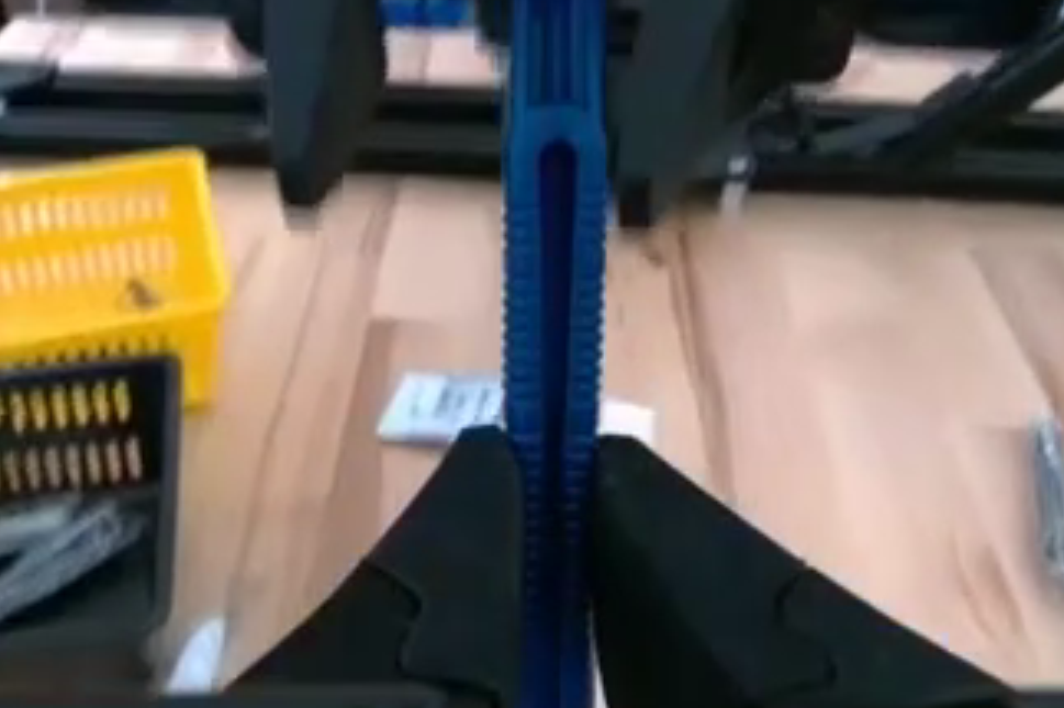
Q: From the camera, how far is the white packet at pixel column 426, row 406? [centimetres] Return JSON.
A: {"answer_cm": 40.9}
